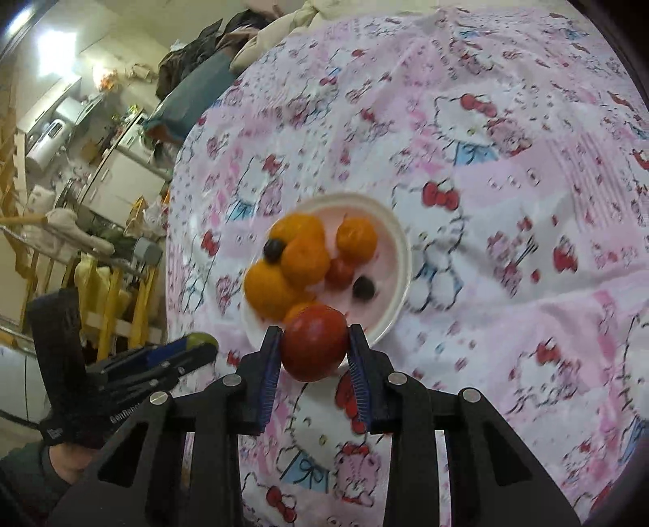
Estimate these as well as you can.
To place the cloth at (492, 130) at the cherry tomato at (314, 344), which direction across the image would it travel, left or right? left
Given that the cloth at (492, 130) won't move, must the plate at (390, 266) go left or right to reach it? right
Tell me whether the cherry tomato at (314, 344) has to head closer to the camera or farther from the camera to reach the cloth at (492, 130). farther
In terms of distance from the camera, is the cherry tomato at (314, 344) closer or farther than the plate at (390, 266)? closer
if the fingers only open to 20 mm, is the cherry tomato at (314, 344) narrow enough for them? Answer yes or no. no
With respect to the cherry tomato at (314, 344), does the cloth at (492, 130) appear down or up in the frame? up
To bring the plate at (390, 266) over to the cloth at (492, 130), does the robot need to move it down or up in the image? up
